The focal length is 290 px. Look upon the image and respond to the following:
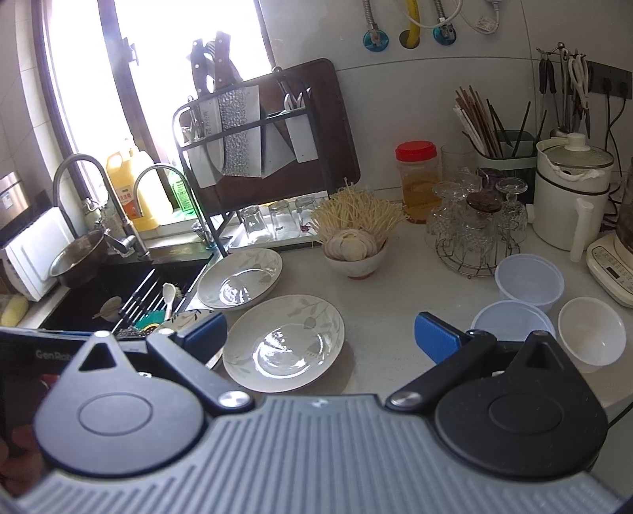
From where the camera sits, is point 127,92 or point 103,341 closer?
point 103,341

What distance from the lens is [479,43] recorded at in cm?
46.6

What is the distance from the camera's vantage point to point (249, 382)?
0.35m

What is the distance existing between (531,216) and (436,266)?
249mm

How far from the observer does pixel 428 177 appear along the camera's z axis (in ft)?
1.92

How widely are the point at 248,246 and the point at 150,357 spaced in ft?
2.00

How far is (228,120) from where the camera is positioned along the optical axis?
1.670ft

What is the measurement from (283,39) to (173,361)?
686 mm

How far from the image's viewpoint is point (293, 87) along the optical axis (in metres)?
0.51

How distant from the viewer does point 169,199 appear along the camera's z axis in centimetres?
95.4

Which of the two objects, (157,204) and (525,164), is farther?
(157,204)

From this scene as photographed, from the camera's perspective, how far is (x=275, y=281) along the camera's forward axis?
20.17 inches

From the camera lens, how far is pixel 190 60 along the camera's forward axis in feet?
1.44

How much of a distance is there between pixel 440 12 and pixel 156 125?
2.929 feet

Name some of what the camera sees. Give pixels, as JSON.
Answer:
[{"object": "white bowl", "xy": [592, 330]}]

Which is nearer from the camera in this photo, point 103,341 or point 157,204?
point 103,341

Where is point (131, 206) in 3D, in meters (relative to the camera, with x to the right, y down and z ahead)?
(-0.631, -0.126, 0.824)

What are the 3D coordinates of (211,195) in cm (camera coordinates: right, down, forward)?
(-27.0, -12.1, 68.2)
